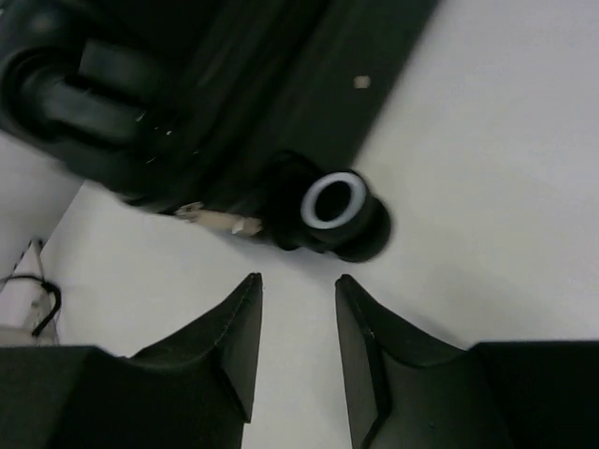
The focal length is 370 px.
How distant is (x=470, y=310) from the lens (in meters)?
0.217

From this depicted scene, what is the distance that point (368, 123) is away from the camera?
0.300 m

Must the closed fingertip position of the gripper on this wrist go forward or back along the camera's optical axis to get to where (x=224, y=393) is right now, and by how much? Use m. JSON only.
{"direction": "back", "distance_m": 0.074}

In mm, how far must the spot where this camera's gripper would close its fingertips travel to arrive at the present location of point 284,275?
176

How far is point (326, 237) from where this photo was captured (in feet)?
0.790

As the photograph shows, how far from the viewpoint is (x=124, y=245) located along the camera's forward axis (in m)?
0.542

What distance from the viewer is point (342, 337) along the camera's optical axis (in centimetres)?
12.6

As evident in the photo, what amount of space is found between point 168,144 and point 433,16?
0.282 metres

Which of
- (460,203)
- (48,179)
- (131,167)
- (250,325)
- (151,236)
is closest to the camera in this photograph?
(250,325)

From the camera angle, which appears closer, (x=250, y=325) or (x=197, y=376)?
(x=197, y=376)

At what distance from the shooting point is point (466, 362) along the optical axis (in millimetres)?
39

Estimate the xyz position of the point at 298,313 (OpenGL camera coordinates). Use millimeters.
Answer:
(-7, -71, -298)

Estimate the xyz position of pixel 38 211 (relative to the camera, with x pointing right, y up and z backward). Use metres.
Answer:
(-0.580, 0.033, -0.772)

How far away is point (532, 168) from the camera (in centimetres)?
22.6

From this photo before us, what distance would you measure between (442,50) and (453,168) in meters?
0.127

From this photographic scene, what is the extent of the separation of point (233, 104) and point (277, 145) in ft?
0.125

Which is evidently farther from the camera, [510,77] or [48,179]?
[48,179]

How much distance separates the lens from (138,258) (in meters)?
0.504

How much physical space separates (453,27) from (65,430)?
1.243 feet

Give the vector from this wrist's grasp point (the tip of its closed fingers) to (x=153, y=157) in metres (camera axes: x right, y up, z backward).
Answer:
(-0.076, 0.057, -0.036)

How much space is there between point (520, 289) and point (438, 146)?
122 millimetres

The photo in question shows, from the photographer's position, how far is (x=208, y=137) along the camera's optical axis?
0.648ft

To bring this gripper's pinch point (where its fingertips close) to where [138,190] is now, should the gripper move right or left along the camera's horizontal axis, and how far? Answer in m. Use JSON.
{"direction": "left", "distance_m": 0.087}

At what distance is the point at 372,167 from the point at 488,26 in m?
0.150

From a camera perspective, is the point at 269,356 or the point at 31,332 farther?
the point at 31,332

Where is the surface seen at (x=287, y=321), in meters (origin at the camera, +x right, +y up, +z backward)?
(-0.016, -0.078, -0.301)

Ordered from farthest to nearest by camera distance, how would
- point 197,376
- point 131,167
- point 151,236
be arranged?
point 151,236 > point 131,167 > point 197,376
